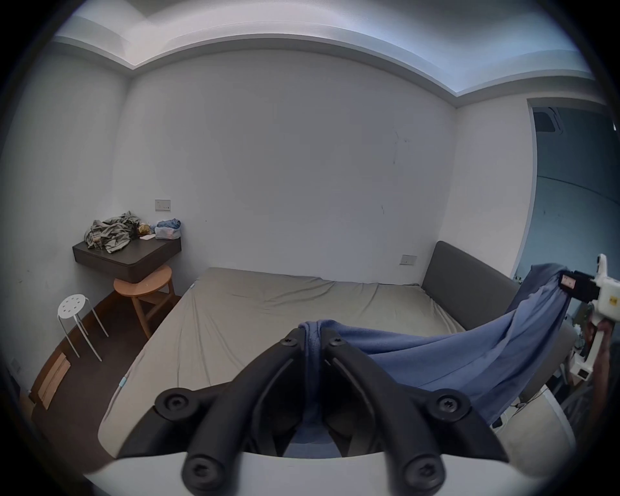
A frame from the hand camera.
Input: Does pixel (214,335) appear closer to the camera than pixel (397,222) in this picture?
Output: Yes.
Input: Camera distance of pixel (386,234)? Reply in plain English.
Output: About 1.44 m.
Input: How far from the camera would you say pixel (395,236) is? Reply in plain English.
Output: Roughly 1.45 m from the viewpoint.
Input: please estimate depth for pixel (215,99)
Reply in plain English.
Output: Its depth is about 0.96 m.
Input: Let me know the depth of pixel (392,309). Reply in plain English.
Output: Maybe 1.23 m.
